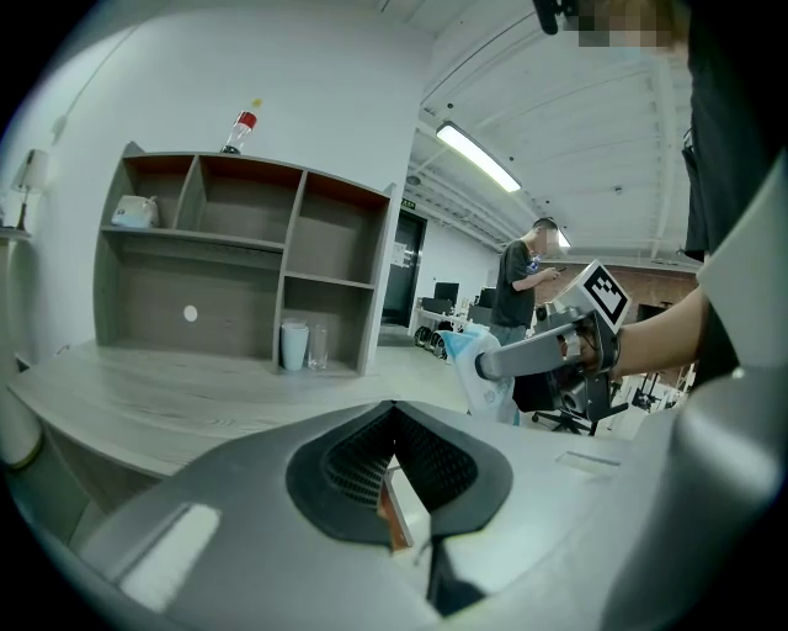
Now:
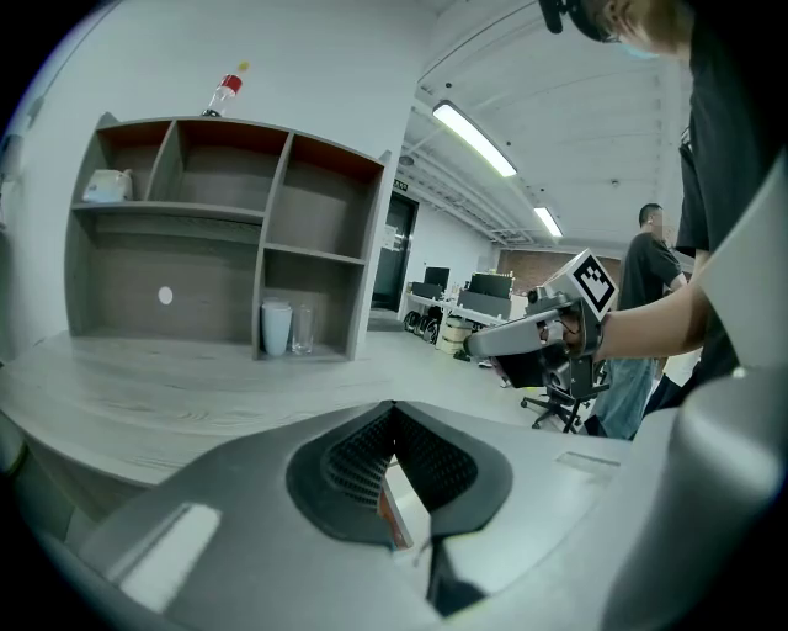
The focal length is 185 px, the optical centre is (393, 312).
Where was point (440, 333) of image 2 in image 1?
[450, 348]
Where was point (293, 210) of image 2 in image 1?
[308, 239]
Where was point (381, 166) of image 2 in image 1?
[386, 199]
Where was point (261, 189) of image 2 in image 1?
[279, 220]
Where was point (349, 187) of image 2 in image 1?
[358, 217]
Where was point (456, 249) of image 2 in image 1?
[465, 264]
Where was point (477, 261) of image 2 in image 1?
[486, 275]
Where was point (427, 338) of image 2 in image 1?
[438, 353]
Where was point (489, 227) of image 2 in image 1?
[497, 241]
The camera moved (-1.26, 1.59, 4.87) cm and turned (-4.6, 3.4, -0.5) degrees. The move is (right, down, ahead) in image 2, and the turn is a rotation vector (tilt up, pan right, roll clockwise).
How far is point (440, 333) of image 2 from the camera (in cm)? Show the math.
Same point in image 1: (450, 348)
Lens distortion: small
With the camera's turn undone = (450, 348) rotated by (4.6, -3.4, 0.5) degrees = (437, 333)
Parallax in x = 437 - 440 = -3 px, too small to triangulate
Depth ≈ 305.2 cm
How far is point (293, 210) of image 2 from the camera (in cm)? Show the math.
Same point in image 1: (308, 239)
Lens distortion: too large to triangulate
Depth ≈ 45.2 cm
